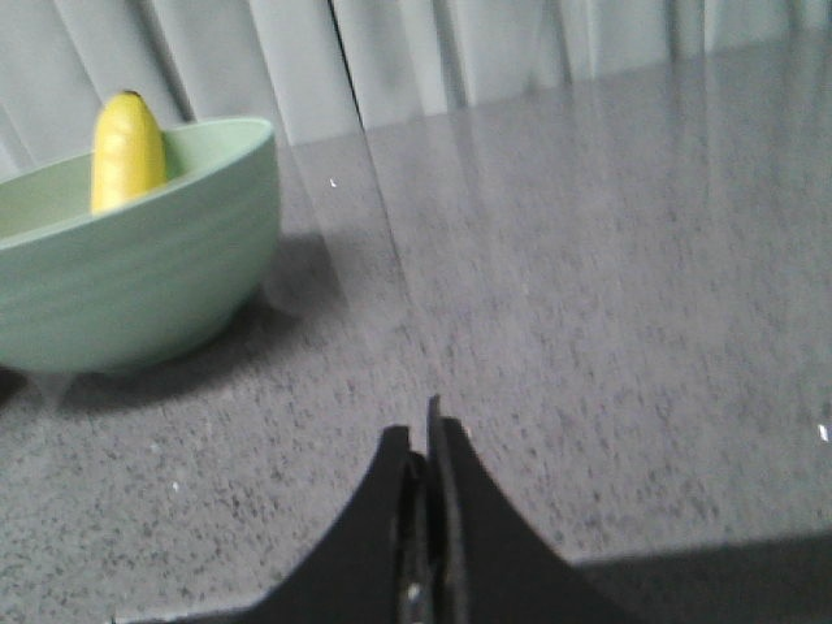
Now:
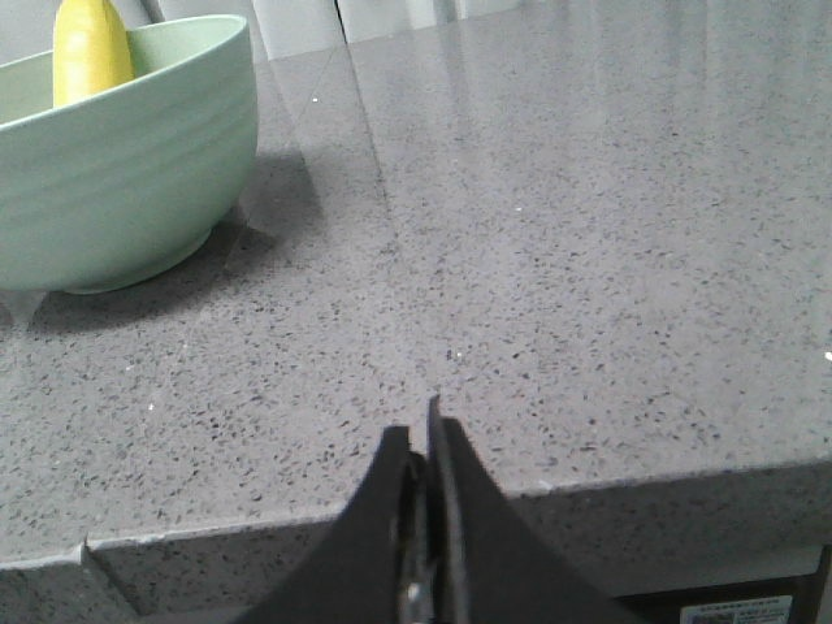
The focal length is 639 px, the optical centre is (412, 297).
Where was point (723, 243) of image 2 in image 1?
[720, 321]
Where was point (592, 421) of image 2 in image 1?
[596, 496]
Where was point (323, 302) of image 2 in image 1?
[339, 379]
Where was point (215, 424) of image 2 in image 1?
[236, 502]
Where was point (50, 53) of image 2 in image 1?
[90, 154]
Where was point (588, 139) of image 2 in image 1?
[590, 221]
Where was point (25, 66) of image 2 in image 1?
[66, 165]
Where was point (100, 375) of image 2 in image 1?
[127, 453]
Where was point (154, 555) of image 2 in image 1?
out of view
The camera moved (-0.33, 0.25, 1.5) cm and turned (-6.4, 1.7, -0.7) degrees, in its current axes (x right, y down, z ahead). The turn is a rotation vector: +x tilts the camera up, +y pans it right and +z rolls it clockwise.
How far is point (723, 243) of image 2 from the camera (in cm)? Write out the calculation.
In image 1: (720, 321)
Lens distortion: small
Without the rotation = (720, 321) rotated by (6.4, -1.7, 0.7) degrees = (698, 253)
Disparity in x = 698 − 723 = -25 px
Pixels from centre = 698 − 412 = 286 px
Depth = (focal length × move right − pixels from centre × move ahead) / disparity = (639 × (-0.33) − 286 × 1.5) / (-25) = (-210.87 − 429) / (-25) = -639.87 / (-25) = 25.6 cm
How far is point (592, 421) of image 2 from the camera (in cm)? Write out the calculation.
In image 1: (596, 496)
Lens distortion: small
Without the rotation = (596, 496) rotated by (6.4, -1.7, 0.7) degrees = (569, 421)
Disparity in x = 569 − 592 = -23 px
Pixels from centre = 569 − 412 = 157 px
Depth = (focal length × move right − pixels from centre × move ahead) / disparity = (639 × (-0.33) − 157 × 1.5) / (-23) = (-210.87 − 235.5) / (-23) = -446.37 / (-23) = 19.4 cm
